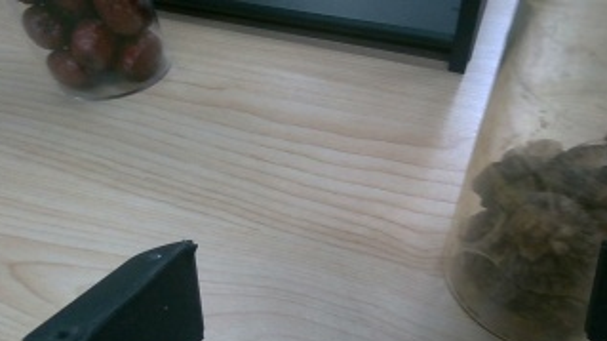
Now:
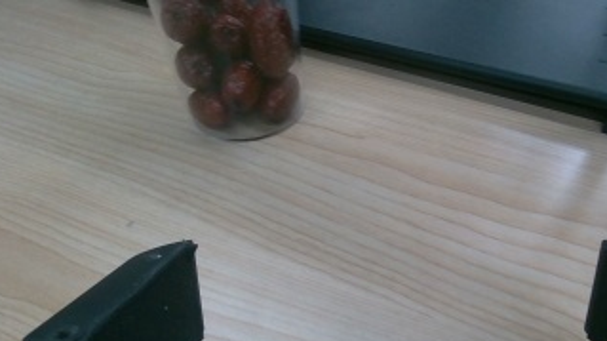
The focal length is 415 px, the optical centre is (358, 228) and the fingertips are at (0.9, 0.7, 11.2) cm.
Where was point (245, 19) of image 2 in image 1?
out of view
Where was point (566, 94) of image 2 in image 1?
[411, 37]
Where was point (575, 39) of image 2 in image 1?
out of view
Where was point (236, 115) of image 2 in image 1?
[98, 75]
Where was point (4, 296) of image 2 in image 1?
out of view
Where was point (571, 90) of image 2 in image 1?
[416, 33]
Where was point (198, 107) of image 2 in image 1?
[54, 68]
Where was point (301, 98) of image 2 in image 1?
[164, 57]
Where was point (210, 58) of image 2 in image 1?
[55, 16]
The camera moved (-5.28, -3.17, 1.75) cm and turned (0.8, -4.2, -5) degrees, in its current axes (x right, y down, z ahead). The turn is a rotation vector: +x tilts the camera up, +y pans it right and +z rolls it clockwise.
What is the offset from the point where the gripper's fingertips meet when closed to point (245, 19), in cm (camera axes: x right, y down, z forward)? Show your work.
Match in image 1: out of view, so can't triangulate
Estimated depth ≈ 18.0 cm
Right of the camera = (x - centre x) × depth / focal length = (245 - 358) × 18.0 / 415 = -4.9 cm
Down from the camera = (y - centre y) × depth / focal length = (19 - 228) × 18.0 / 415 = -9.1 cm
From the fingertips = (right, down, depth) - fingertips = (-4.9, -9.1, 18.0) - (0.9, 0.7, 11.2) = (-5.8, -9.8, 6.8) cm
Between the fingers? no
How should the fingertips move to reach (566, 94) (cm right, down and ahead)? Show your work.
Match in image 1: (411, 37)
Lens distortion: small
Corrected for the turn = (411, 37) rotated by (-0.8, 4.2, 5) degrees = (458, 48)
Shift in x = 458 - 566 = -108 px
Pixels from centre = 458 - 358 = 100 px
Depth = (focal length × move right - pixels from centre × move ahead) / shift = (415 × (-5.28) - 100 × 1.75) / (-108) = (-2191.2 - 175) / (-108) = -2366.2 / (-108) = 21.9 cm
Right of the camera = (x - centre x) × depth / focal length = (566 - 358) × 21.9 / 415 = 11.0 cm
Down from the camera = (y - centre y) × depth / focal length = (94 - 228) × 21.9 / 415 = -7.1 cm
From the fingertips = (right, down, depth) - fingertips = (11.0, -7.1, 21.9) - (0.9, 0.7, 11.2) = (10.1, -7.8, 10.7) cm
Between the fingers? no
